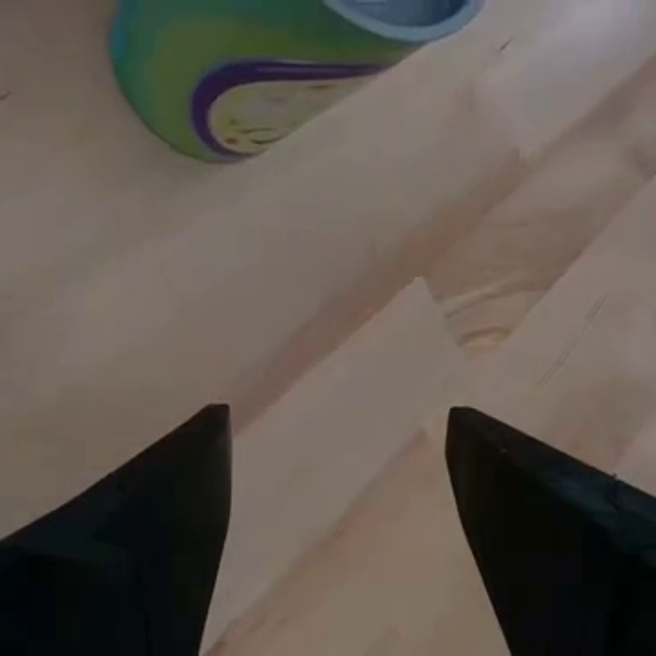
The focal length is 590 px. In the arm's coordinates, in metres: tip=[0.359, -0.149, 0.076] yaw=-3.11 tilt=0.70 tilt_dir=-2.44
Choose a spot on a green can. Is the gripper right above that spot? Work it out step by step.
Green can: pixel (235, 66)
Where the gripper would land: (184, 413)
Error right in the picture ~ -0.011 m (measured parallel to the ground, though from here the point appears right of the landing spot)
Error up in the picture ~ 0.078 m
Picture right, in the arm's axes = (cos(yaw), sin(yaw)) = (cos(-3.11), sin(-3.11)) = (-1.000, -0.032)
Picture up, in the arm's axes = (-sin(yaw), cos(yaw)) = (0.032, -1.000)
Move = error right * picture right + error up * picture up = -0.011 * (-1.000, -0.032) + 0.078 * (0.032, -1.000) = (0.013, -0.078) m
New position = tip + move = (0.359, -0.149) + (0.013, -0.078) = (0.372, -0.227) m
Distance to move = sqrt(0.013**2 + (-0.078)**2) = 0.079 m
Lined up (within 0.02 m)? 0.079 >= 0.02, so no
